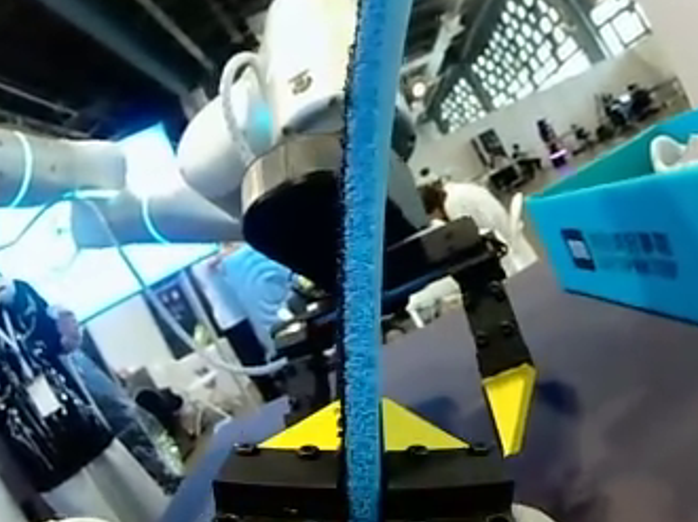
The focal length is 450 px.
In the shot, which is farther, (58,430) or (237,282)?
(237,282)

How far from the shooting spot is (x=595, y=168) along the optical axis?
0.581 metres

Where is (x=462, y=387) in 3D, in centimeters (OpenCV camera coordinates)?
(12.9, 14.7, 48.6)

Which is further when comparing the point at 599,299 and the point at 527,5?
the point at 527,5

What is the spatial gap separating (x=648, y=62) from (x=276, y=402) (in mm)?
7254

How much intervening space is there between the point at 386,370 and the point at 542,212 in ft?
1.125

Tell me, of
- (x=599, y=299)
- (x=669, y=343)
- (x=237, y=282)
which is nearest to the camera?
(x=669, y=343)

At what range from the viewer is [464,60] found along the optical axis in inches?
296.33

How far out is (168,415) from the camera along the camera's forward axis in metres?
3.376

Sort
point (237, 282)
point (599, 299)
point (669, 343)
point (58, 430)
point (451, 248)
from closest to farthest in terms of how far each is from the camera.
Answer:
point (451, 248) < point (669, 343) < point (599, 299) < point (58, 430) < point (237, 282)

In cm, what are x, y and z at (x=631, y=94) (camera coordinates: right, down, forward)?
(453.6, -264.9, 575.2)

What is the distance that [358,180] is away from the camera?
0.067m

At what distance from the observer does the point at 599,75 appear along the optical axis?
607.3 centimetres

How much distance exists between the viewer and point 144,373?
11.068 feet

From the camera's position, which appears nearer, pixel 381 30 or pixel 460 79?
pixel 381 30

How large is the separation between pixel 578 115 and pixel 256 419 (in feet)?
24.583

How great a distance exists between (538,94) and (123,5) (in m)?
6.559

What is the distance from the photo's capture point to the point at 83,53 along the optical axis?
181.63 inches

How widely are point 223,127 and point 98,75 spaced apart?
6377mm

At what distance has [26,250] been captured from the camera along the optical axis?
5.138ft

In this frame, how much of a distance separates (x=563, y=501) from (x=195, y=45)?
6.997m

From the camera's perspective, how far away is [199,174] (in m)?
0.384

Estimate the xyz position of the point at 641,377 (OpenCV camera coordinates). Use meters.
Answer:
(0.238, 0.099, 0.299)
